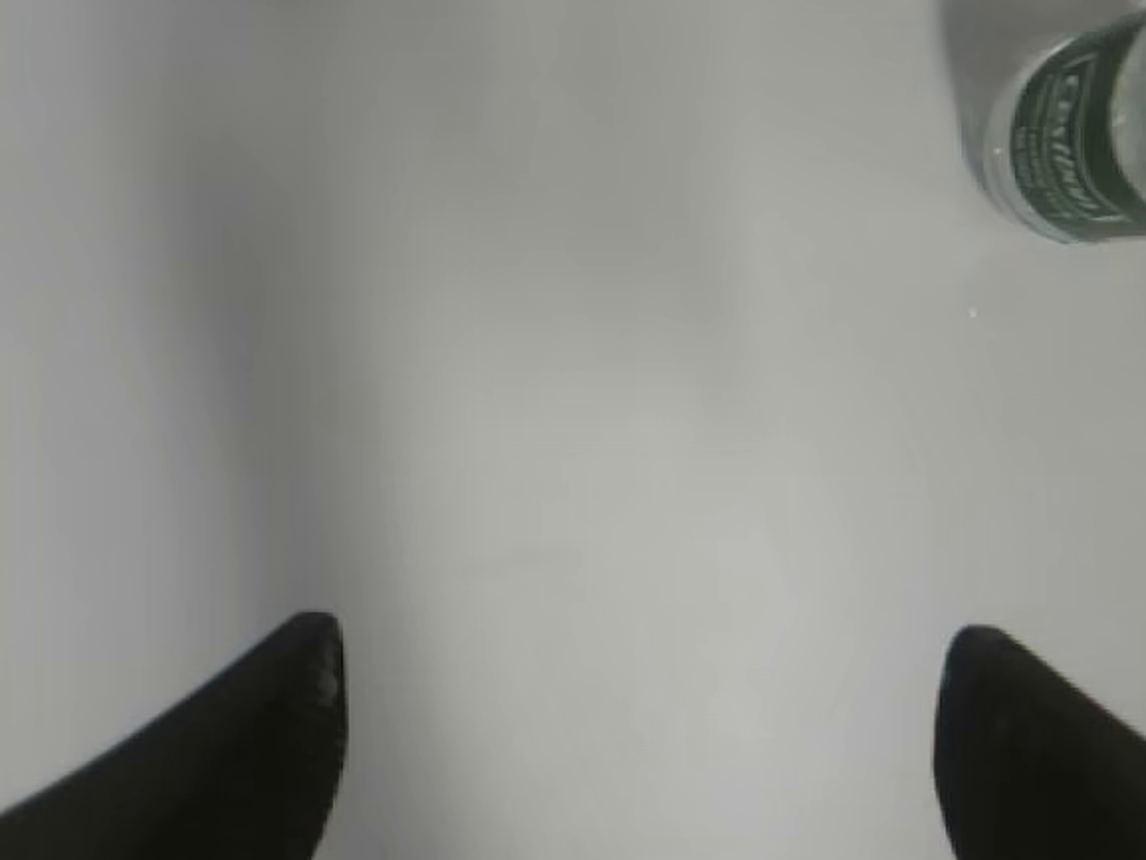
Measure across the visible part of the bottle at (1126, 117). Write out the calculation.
True size ~ 5.3 cm
Opposite edges: (1126, 18), (1126, 236)
Size in the image = 236 - 18 = 218 px
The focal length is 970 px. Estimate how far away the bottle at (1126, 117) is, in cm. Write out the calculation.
Depth = focal length * true size / size in the image = 970 * 5.3 / 218 = 23.6 cm
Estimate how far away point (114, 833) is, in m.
0.074
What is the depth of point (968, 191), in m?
0.305
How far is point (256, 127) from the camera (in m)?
0.301
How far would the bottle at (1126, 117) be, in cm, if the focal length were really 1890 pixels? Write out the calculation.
Depth = focal length * true size / size in the image = 1890 * 5.3 / 218 = 45.9 cm
